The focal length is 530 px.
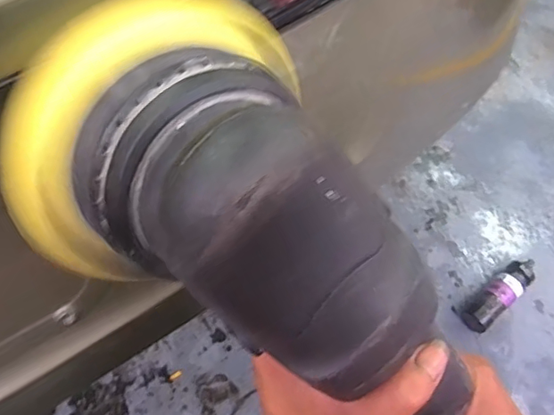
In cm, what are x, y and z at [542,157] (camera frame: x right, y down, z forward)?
(94.6, -17.9, 190.3)

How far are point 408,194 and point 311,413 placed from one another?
62.48 inches

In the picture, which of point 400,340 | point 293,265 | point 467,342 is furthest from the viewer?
point 467,342

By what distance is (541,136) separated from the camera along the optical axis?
76.72 inches

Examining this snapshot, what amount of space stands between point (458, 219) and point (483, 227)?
0.080m

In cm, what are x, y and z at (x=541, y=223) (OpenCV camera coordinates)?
(87.9, 5.2, 177.3)

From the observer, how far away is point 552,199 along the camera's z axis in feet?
5.963

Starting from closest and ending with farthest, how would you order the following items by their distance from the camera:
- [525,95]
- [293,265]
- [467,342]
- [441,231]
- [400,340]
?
[293,265] → [400,340] → [467,342] → [441,231] → [525,95]

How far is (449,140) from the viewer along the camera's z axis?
1887mm

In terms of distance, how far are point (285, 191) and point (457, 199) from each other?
68.89 inches

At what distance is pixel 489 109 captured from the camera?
6.485 ft

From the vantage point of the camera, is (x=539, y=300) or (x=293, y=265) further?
(x=539, y=300)

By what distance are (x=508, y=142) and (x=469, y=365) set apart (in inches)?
68.01

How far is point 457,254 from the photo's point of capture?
67.73 inches

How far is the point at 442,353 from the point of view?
0.259m

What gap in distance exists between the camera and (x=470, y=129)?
1916mm

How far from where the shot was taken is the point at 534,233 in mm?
1750

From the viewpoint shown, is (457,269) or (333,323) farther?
(457,269)

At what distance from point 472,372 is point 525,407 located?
1.415m

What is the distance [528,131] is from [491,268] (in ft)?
1.920

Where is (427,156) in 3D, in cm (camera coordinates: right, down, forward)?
(52.5, -17.8, 186.0)

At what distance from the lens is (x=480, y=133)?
1.914 m
